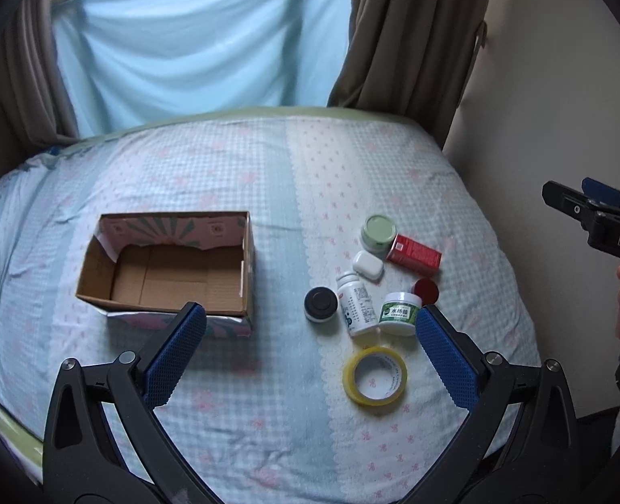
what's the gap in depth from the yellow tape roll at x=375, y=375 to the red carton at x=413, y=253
Around 0.082 m deeper.

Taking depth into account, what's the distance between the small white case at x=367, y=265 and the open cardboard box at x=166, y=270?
Straight line: 0.383 m.

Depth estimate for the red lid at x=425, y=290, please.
Approximately 0.411 m.

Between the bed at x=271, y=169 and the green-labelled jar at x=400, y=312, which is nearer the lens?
Should be the green-labelled jar.

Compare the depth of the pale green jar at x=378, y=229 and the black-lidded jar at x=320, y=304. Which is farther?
The pale green jar is more distant.

